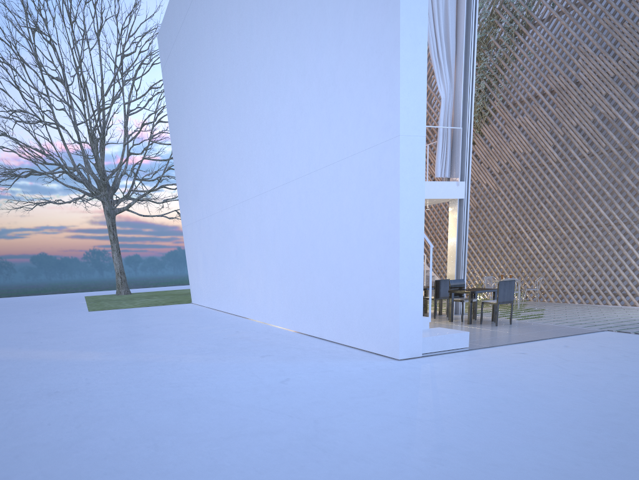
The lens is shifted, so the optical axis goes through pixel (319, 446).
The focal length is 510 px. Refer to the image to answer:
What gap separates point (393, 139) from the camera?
10.5 feet

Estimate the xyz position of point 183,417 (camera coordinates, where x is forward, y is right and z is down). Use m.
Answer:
(2.55, -0.68, -0.14)

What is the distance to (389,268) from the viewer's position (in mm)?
3526

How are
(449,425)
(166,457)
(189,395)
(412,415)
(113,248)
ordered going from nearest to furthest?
1. (166,457)
2. (449,425)
3. (412,415)
4. (189,395)
5. (113,248)

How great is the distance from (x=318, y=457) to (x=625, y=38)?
6.43 m

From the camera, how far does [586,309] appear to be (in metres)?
5.87

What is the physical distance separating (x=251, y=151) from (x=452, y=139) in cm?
215

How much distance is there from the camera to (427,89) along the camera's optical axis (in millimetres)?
7916

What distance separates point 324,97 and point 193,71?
437cm

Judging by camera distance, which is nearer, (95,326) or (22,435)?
(22,435)

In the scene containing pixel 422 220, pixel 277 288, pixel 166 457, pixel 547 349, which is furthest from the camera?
pixel 277 288

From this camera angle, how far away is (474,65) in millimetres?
5174

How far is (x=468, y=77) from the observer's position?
17.0 feet

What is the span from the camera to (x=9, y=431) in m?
2.48

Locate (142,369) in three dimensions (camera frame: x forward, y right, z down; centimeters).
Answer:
(384, -132, -58)

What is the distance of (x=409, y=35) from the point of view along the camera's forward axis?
3.00 metres

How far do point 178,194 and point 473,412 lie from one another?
900cm

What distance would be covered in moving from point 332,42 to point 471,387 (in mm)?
2790

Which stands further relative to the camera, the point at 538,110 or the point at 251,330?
the point at 538,110

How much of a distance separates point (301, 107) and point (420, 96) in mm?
1549

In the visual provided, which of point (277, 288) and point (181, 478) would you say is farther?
point (277, 288)

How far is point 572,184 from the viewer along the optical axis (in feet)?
20.5

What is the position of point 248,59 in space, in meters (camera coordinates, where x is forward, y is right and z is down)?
(5.17, -0.72, -3.89)
